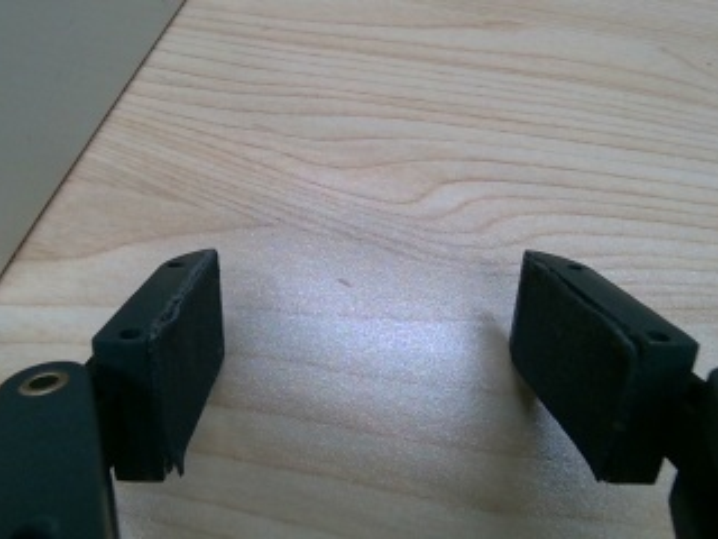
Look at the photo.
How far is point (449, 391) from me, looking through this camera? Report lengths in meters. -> Depth: 0.103 m.
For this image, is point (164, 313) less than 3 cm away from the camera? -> no
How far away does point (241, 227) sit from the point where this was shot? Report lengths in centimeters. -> About 11.9 cm from the camera.
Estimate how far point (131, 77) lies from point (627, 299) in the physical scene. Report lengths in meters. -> They're about 0.139 m apart.
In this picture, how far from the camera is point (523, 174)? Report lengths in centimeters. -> It's 13.2 cm away.
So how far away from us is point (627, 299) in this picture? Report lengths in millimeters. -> It's about 76 mm away.
